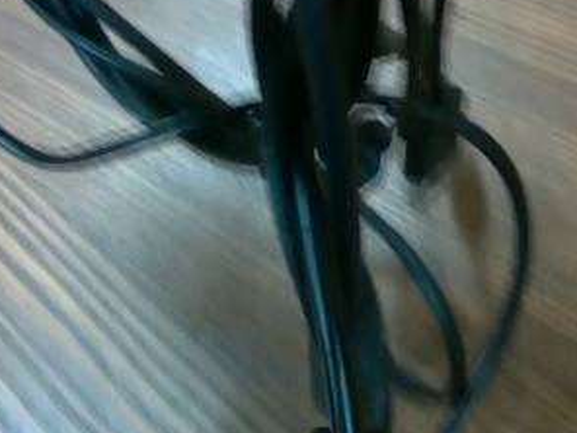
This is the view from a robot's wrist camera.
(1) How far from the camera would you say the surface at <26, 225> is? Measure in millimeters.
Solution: Maybe 215 millimeters.
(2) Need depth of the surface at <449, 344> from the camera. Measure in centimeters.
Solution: About 15.6 centimeters from the camera.
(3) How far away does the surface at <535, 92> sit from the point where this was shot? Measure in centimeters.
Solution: Roughly 17.8 centimeters.
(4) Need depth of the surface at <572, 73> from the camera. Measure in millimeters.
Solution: 177 millimeters or so.
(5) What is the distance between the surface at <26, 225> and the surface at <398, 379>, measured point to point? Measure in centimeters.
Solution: Just about 13.2 centimeters.
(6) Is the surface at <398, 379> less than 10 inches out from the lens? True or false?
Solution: true
